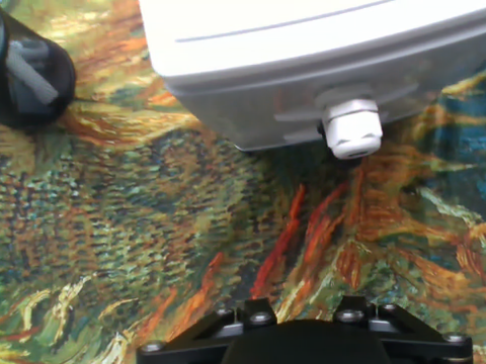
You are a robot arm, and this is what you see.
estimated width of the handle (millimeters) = 28
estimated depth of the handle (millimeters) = 225
